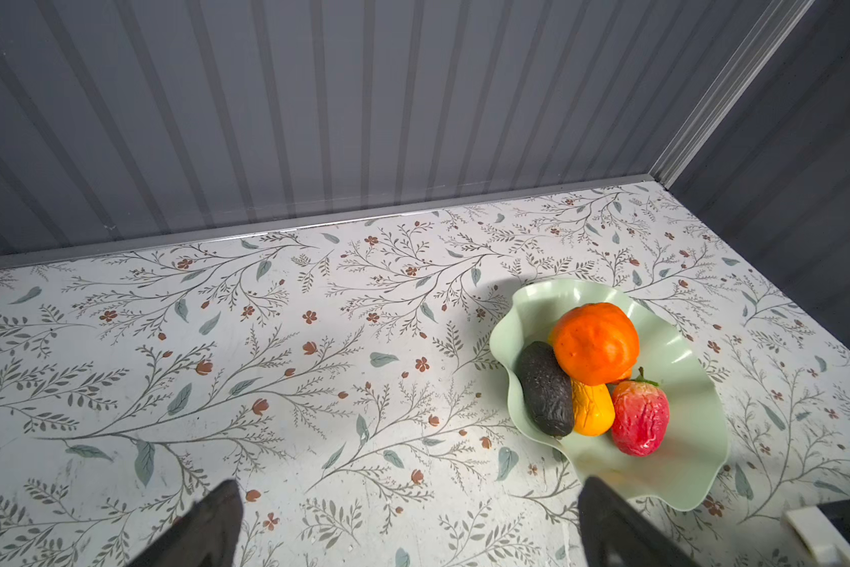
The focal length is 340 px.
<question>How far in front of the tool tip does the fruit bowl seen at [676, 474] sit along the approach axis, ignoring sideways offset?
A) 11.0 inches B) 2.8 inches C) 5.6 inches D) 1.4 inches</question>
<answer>C</answer>
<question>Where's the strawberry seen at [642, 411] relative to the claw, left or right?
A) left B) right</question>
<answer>B</answer>
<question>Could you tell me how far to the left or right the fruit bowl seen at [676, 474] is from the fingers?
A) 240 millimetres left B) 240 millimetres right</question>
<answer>B</answer>
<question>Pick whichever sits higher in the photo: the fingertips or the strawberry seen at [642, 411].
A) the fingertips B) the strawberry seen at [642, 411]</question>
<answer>B</answer>
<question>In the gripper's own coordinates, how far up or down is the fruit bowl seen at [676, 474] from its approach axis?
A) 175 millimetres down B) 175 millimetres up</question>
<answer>A</answer>
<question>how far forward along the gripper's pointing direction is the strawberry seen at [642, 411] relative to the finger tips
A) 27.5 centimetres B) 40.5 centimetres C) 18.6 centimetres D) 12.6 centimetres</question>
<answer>C</answer>
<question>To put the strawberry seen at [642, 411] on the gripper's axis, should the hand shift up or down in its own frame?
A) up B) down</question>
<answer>B</answer>
